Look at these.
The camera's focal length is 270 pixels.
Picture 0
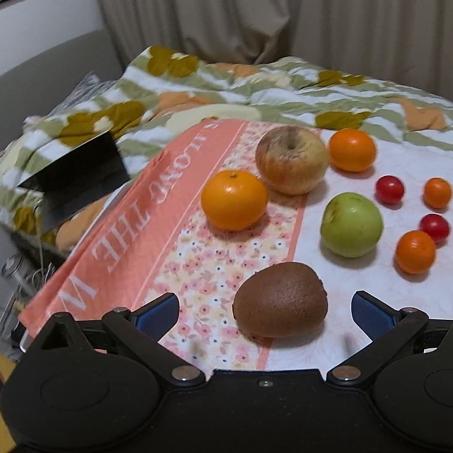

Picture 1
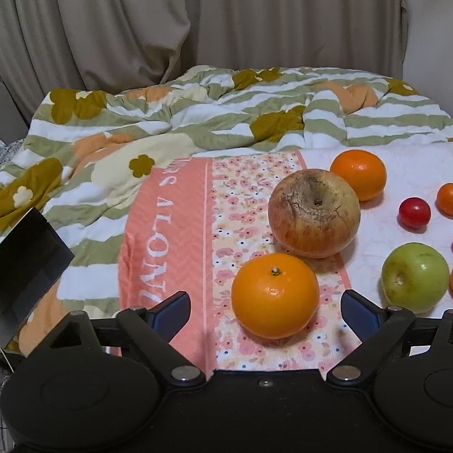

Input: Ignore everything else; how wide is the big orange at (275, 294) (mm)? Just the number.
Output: 58
